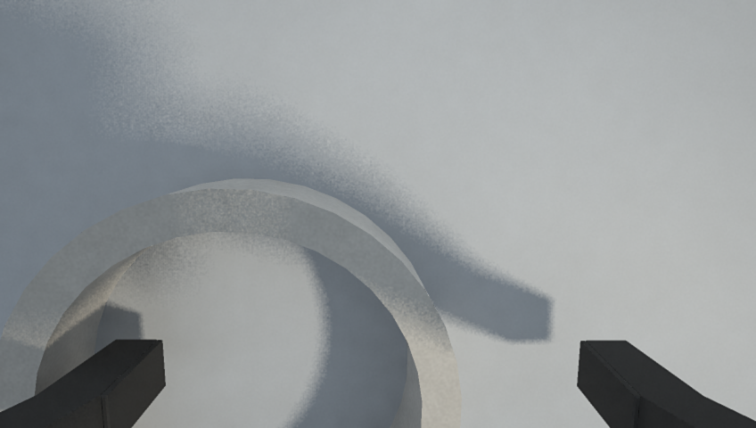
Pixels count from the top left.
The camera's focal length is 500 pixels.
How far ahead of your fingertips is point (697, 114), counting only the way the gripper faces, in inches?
0.7 in

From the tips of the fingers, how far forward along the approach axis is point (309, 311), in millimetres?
11 mm

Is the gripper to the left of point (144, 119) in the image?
No

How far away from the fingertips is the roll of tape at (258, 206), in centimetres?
4.5 cm

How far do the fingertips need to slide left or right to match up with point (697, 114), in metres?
Right: 0.079 m

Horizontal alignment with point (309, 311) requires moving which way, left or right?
Left

